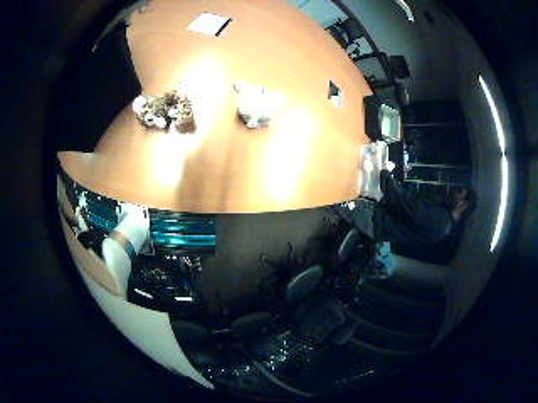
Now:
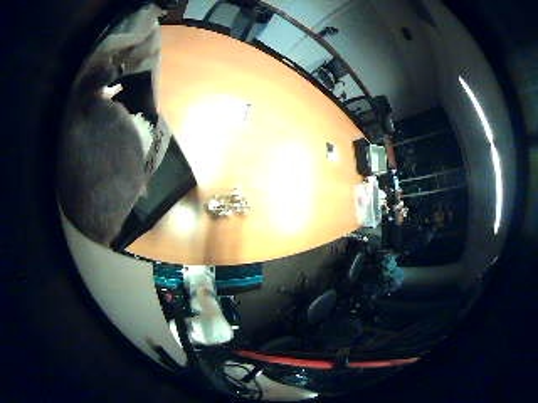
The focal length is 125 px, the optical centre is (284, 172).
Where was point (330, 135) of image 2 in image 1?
[335, 79]
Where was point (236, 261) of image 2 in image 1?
[172, 205]
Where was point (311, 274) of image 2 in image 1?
[299, 245]
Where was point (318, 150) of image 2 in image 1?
[318, 87]
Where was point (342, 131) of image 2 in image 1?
[350, 80]
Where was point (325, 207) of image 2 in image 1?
[320, 157]
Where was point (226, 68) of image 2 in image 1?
out of view
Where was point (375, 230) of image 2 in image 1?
[374, 208]
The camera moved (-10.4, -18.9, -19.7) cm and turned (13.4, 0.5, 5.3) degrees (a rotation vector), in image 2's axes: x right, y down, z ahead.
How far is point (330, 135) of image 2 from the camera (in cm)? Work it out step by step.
Same point in image 1: (335, 79)
Lens distortion: too large to triangulate
Depth by eye ~ 103.0 cm
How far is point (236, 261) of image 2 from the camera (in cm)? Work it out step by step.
Same point in image 1: (172, 205)
Lens distortion: too large to triangulate
Depth by eye ~ 43.5 cm
